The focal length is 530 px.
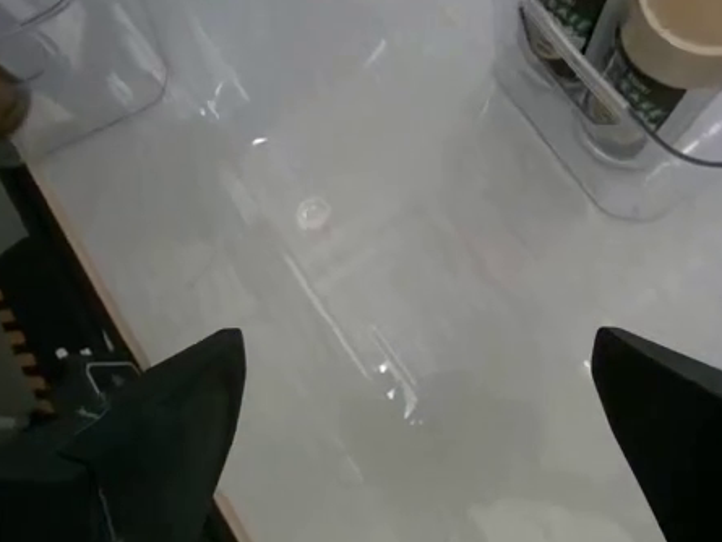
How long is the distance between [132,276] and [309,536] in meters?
0.20

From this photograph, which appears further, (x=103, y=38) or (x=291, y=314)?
(x=103, y=38)

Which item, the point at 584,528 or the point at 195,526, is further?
the point at 584,528

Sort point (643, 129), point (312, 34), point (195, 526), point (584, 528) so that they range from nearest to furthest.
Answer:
point (195, 526)
point (643, 129)
point (584, 528)
point (312, 34)

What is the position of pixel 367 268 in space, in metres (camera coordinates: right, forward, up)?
(0.004, 0.327, 0.002)

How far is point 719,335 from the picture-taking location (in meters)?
0.28

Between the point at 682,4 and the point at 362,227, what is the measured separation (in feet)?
0.65

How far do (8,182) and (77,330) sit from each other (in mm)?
128

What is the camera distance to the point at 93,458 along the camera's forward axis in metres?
0.06

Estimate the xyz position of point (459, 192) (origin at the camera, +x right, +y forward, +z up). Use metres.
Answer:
(0.062, 0.328, 0.049)

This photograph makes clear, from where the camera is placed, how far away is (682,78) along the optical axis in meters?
0.22

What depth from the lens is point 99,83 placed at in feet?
1.28

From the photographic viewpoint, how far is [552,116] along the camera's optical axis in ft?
1.08

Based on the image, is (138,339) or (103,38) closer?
(138,339)

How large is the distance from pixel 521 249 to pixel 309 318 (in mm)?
136

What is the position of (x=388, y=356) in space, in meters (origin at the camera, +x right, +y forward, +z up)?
(0.017, 0.313, -0.050)

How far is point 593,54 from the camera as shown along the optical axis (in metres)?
0.27

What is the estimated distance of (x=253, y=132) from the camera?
362mm

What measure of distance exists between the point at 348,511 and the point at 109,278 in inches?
8.45

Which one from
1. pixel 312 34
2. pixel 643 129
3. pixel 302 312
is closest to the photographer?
pixel 643 129

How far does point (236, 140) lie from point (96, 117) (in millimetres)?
108

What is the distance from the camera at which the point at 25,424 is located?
1.22 metres

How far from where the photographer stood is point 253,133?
362 mm
